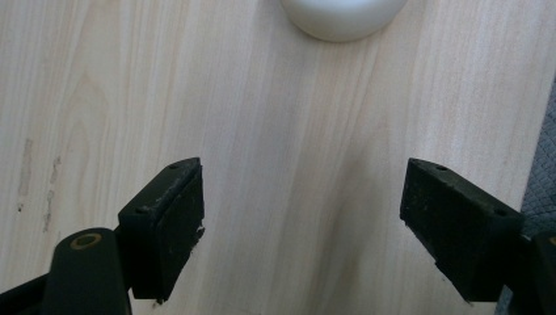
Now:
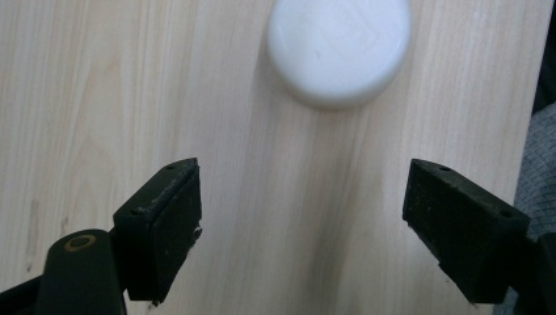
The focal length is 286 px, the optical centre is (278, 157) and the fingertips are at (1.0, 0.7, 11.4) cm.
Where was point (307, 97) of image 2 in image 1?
[312, 21]
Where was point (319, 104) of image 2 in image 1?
[324, 32]
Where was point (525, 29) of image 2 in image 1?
out of view
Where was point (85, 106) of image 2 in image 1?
[83, 42]
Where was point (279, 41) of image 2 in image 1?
out of view
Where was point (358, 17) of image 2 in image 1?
out of view
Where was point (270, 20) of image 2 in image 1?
out of view
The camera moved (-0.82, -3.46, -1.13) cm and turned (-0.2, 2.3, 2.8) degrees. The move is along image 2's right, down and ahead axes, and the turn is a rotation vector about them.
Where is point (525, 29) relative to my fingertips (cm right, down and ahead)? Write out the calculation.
In image 1: out of view, so can't triangulate
Estimated depth ~ 14.3 cm
Right of the camera ~ 12.5 cm
Down from the camera ~ -6.5 cm
From the fingertips = (right, down, depth) - fingertips = (12.5, -6.5, 14.3) - (1.0, 0.7, 11.4) = (11.5, -7.2, 2.9) cm
Between the fingers? no
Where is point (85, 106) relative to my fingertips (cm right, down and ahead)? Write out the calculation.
In image 1: (83, 42)
Lens distortion: small
Corrected for the turn = (83, 42) rotated by (0.2, -2.3, -2.8) degrees = (60, 48)
Parallax in y = 48 - 106 = -58 px
Pixels from centre = 48 - 157 = -109 px
Depth = (focal length * move down - pixels from centre * move ahead) / parallax = (286 * (-3.46) - (-109) * (-1.13)) / (-58) = (-989.56 - 123.17) / (-58) = -1112.73 / (-58) = 19.2 cm
Right of the camera = (x - centre x) * depth / focal length = (85 - 278) * 19.2 / 286 = -13.0 cm
Down from the camera = (y - centre y) * depth / focal length = (106 - 157) * 19.2 / 286 = -3.4 cm
From the fingertips = (right, down, depth) - fingertips = (-13.0, -3.4, 19.2) - (1.0, 0.7, 11.4) = (-14.0, -4.1, 7.8) cm
Between the fingers? no
